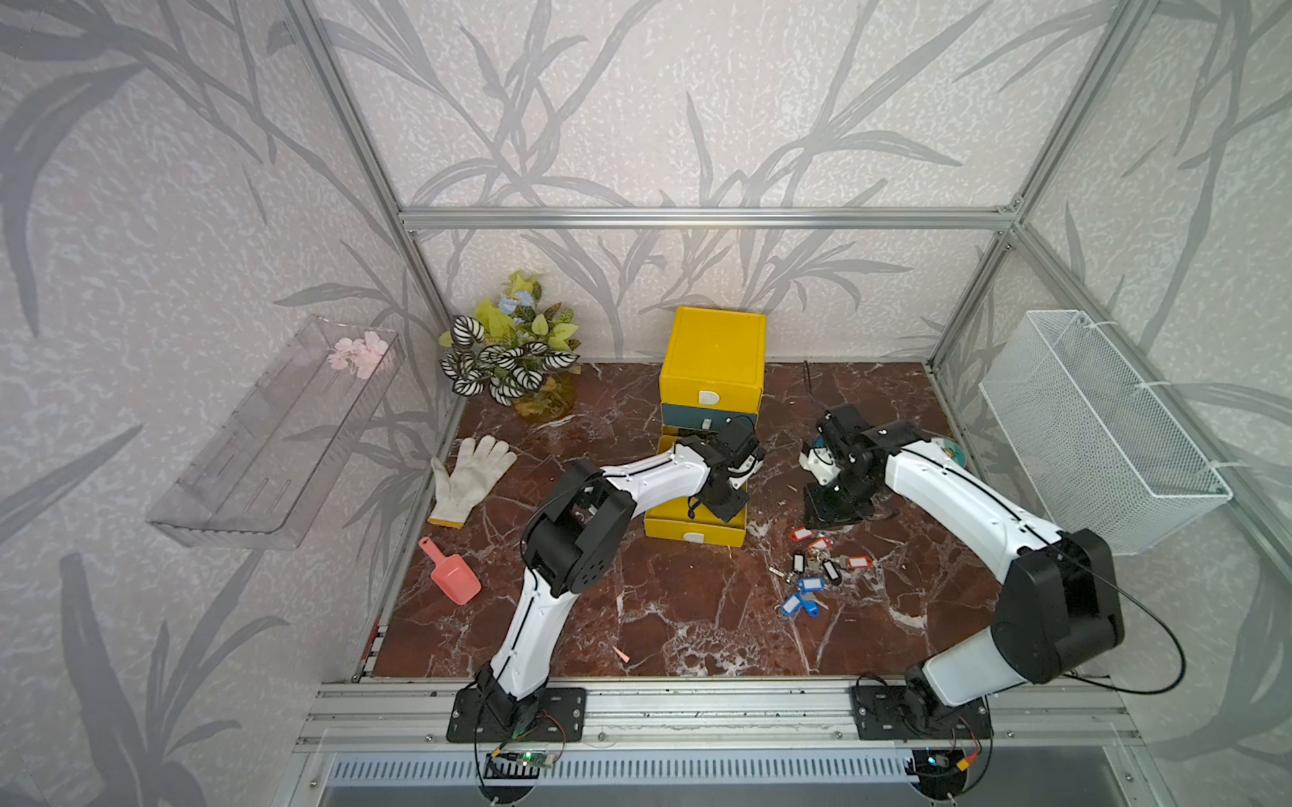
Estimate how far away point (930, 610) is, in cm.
85.7
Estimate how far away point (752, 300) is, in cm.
114.5
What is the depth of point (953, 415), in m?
1.17
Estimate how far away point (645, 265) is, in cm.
106.8
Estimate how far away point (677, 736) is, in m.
0.74
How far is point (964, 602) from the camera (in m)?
0.86
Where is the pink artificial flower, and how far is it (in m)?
(363, 354), 0.783 m
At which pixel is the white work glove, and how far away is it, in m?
(480, 464), 1.038 m
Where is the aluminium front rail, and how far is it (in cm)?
(1027, 715), 76.4 cm
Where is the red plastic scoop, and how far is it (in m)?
(451, 573), 0.889 m
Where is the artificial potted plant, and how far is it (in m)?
(519, 350), 0.880 m
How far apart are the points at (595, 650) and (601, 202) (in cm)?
81.0
